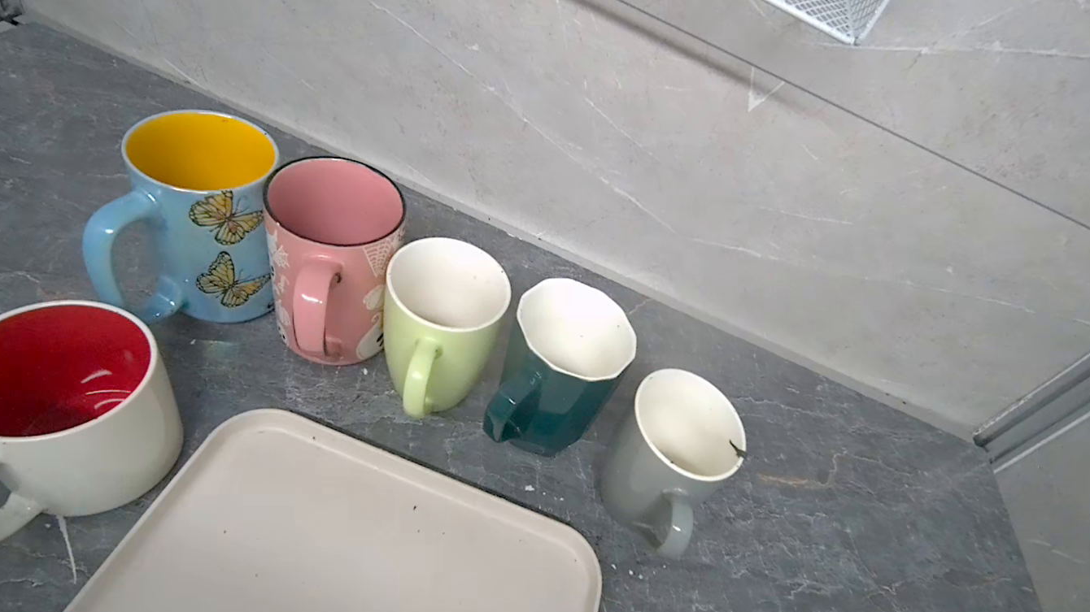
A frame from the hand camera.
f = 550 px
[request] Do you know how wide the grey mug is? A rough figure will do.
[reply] about 7 cm
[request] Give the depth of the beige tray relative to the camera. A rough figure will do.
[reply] about 34 cm
